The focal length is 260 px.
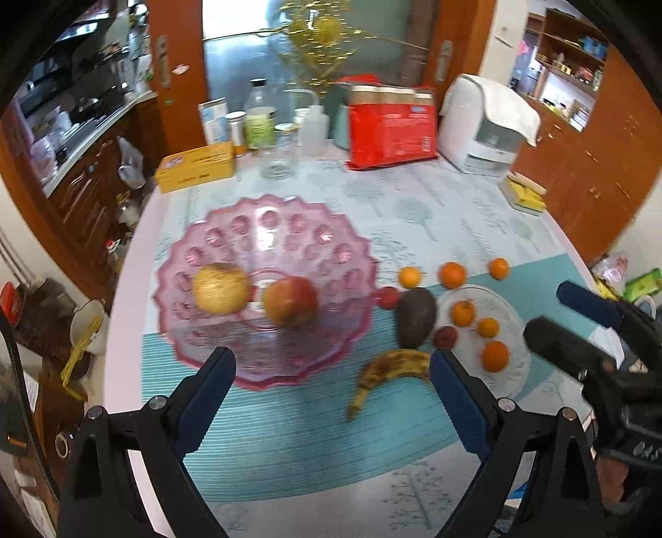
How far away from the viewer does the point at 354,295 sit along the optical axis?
11.99 inches

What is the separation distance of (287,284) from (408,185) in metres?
0.413

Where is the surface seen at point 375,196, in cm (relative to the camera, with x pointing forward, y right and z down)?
(50.3, 9.4, -17.5)

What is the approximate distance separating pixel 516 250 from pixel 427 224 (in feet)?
0.787

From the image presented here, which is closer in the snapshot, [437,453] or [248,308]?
[437,453]

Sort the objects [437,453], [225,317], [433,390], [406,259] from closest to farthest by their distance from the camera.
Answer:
[437,453] → [433,390] → [225,317] → [406,259]

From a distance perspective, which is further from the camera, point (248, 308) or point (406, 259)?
point (406, 259)

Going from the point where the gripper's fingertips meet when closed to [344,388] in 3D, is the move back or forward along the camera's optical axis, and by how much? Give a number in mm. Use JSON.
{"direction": "forward", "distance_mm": 157}

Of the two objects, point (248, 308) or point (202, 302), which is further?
point (248, 308)

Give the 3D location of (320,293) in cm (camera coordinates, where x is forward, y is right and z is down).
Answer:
(34.5, -1.3, 1.7)

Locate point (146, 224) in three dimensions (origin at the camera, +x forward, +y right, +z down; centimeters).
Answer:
(41.4, -37.4, -11.5)

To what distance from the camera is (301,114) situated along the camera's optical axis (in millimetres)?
533

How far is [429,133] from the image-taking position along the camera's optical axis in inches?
22.08

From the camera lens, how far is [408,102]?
491 millimetres

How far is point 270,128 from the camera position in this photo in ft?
1.665

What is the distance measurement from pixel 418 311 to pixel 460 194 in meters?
0.427

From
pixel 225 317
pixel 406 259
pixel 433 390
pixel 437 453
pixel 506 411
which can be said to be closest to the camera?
pixel 506 411

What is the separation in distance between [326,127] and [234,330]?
502 millimetres

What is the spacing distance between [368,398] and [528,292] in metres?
0.393

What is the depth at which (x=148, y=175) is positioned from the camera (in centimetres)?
147.1

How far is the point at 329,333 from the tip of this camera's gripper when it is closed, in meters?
0.154

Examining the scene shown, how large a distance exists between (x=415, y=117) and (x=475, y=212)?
0.910 feet

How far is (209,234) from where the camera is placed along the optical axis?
341 millimetres

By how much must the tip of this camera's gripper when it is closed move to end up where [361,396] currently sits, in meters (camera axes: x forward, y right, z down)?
(0.144, 0.037, 0.100)

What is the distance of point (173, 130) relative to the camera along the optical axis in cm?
51.9

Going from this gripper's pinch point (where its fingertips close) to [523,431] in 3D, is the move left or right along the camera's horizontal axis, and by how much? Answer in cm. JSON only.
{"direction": "right", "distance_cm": 6.0}

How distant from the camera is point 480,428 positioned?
61 mm
